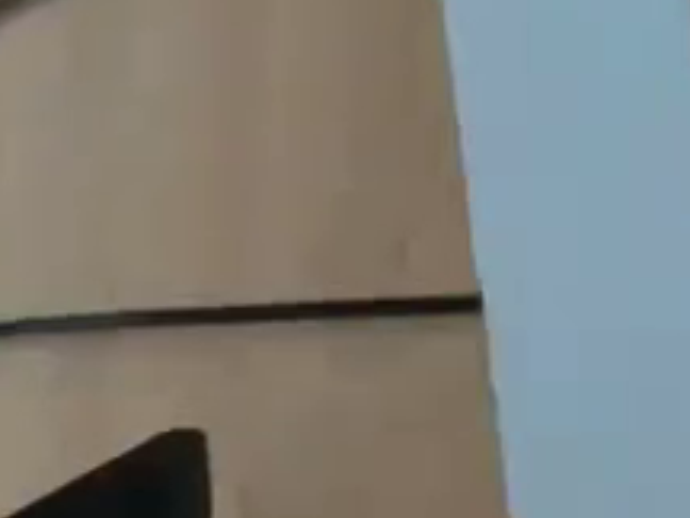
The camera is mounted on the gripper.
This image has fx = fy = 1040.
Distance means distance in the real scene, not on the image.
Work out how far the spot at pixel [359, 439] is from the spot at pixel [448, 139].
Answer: Around 78mm.
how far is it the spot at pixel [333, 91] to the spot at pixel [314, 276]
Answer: Around 49mm.
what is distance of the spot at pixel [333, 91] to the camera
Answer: Around 273mm.
